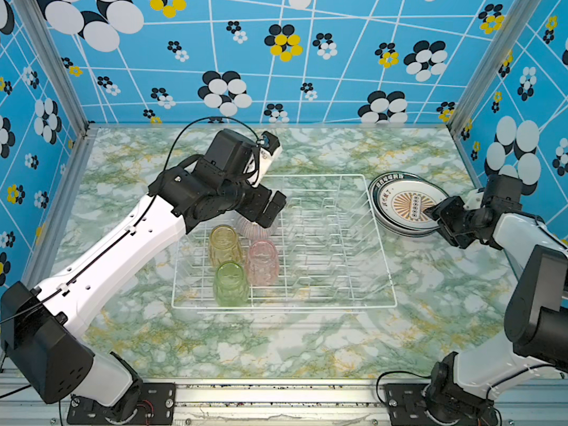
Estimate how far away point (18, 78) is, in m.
0.944
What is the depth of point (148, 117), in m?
1.245
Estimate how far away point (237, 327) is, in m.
0.847
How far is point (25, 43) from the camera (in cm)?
96.5
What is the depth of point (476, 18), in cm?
98.4
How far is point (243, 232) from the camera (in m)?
0.942
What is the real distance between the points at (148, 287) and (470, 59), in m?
1.030
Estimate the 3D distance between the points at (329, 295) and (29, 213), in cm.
80.1
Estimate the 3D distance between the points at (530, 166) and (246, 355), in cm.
80.3
